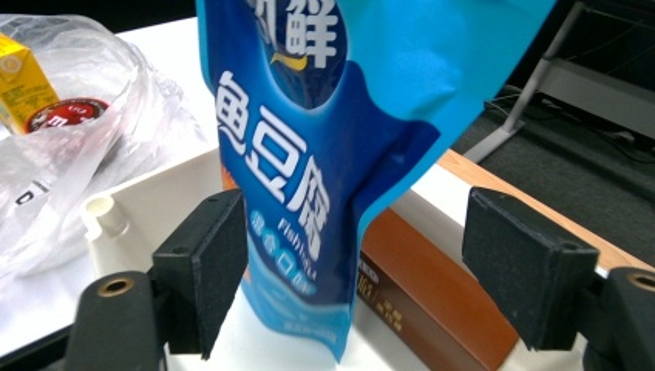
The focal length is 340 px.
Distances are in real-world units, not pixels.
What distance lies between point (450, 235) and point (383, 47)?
178mm

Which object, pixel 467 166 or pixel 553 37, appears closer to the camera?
pixel 467 166

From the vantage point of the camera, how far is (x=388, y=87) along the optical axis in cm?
9.8

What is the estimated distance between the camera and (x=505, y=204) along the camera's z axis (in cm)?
8.6

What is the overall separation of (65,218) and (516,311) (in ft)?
0.925

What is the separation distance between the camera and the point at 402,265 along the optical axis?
235 millimetres

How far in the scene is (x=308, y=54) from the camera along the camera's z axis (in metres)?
0.128

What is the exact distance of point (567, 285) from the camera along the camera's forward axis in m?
0.068

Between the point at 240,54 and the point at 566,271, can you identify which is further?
the point at 240,54

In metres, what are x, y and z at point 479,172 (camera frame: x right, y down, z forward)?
(0.195, -0.018, 0.425)

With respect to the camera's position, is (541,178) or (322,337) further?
(541,178)

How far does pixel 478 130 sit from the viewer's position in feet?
5.328

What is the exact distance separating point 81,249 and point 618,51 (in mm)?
1808

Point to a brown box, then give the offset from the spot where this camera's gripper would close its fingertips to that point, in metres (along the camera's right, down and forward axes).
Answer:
(433, 294), offset (0.062, 0.063, 0.109)

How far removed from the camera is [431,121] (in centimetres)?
9.1

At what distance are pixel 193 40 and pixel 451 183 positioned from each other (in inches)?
18.65

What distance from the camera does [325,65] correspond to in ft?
0.409

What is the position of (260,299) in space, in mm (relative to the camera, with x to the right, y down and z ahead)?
(-44, 75, 223)
